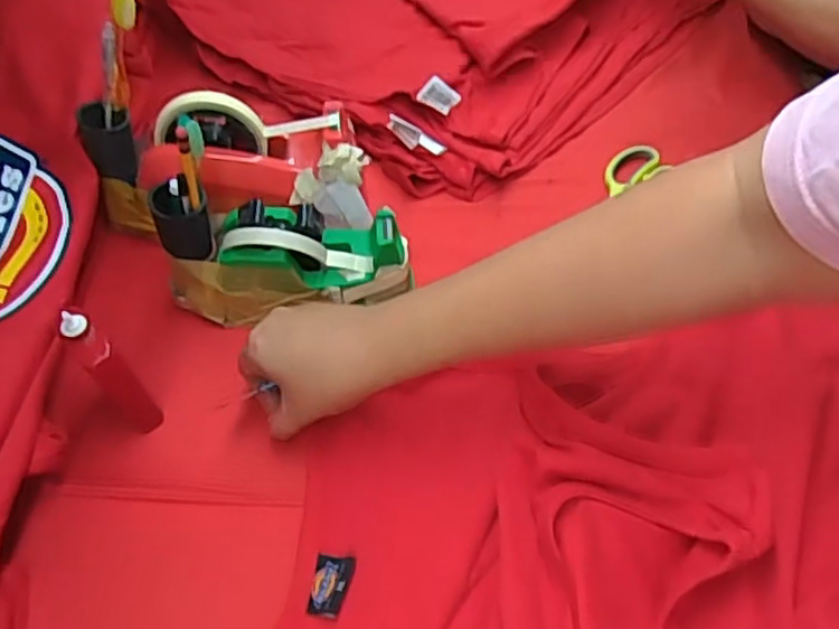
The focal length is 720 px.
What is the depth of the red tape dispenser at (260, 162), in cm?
61.2
